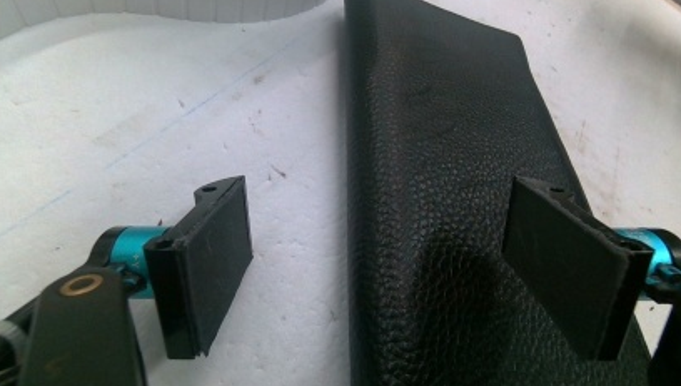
### the camera and the black leather case at 458,204 less than 60 mm apart? Yes or no?
No

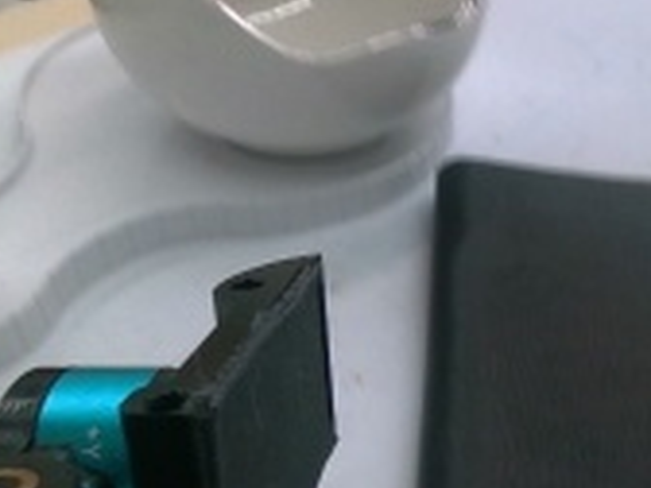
### the camera and the point at 459,168 less than 550 mm apart? Yes or no?
Yes

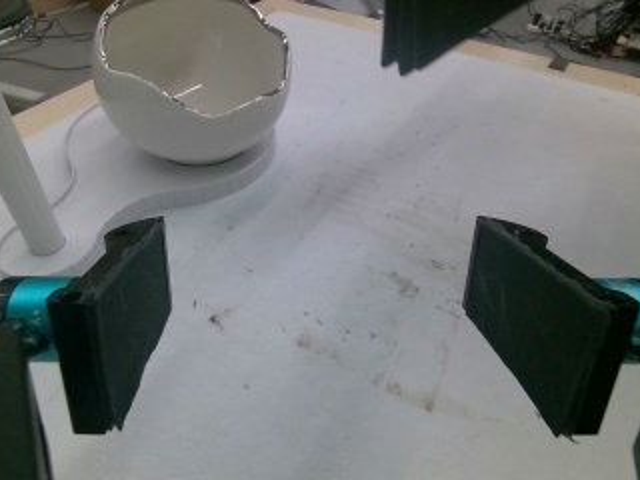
### the camera and the bowl at 197,85 less than 100 mm apart? Yes or no?
No

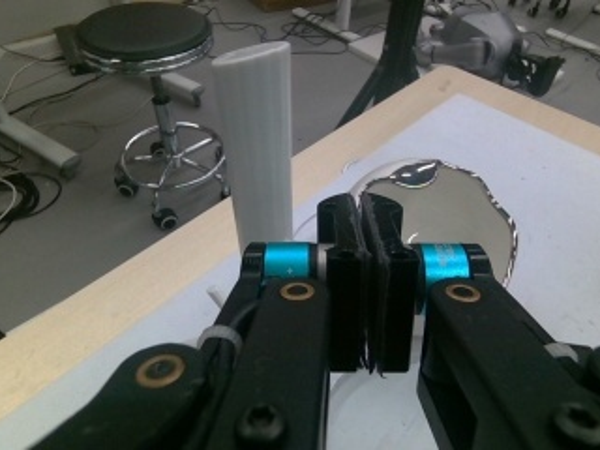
### the camera and the post at 254,141 less than 200 mm apart? Yes or no?
Yes

